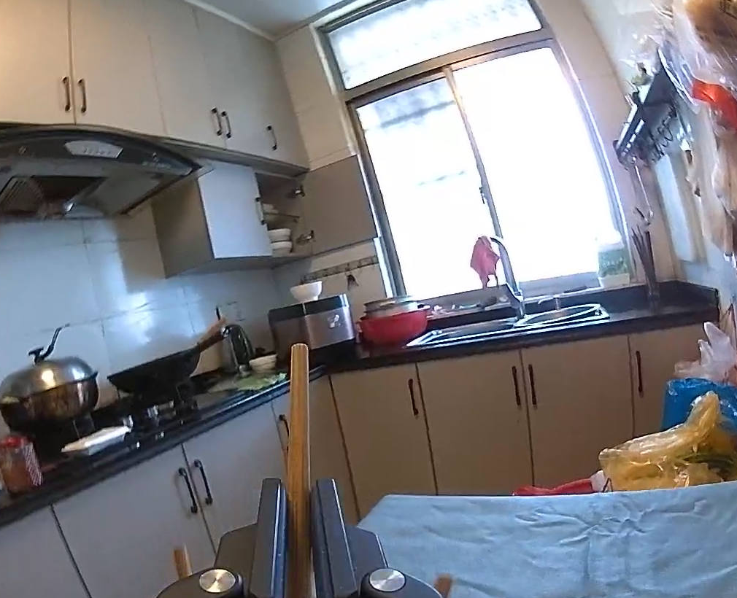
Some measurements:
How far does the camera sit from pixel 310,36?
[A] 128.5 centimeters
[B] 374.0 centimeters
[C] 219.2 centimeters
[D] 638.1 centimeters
C
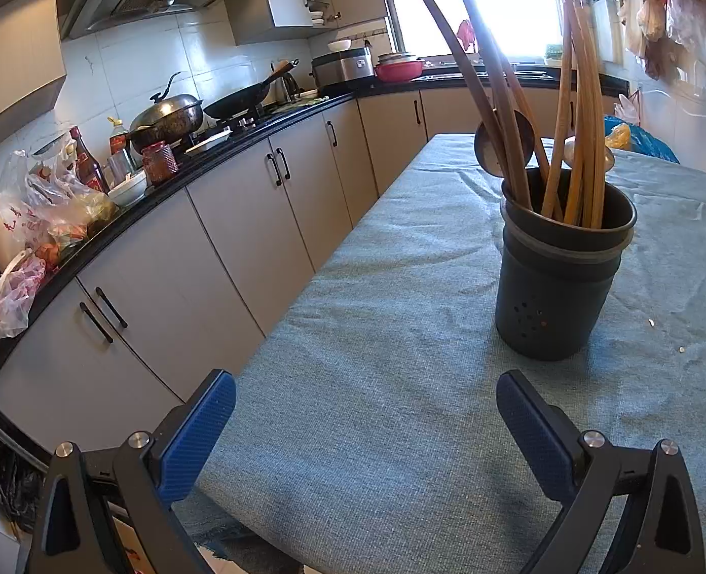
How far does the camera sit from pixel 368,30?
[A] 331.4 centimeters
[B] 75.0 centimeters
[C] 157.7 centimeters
C
